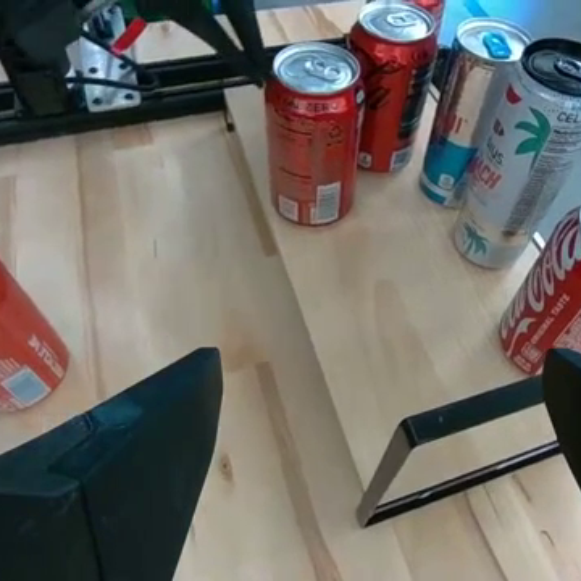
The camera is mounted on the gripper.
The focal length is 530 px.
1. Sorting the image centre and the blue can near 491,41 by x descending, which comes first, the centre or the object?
The object
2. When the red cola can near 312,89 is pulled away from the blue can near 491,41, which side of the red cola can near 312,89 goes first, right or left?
Left
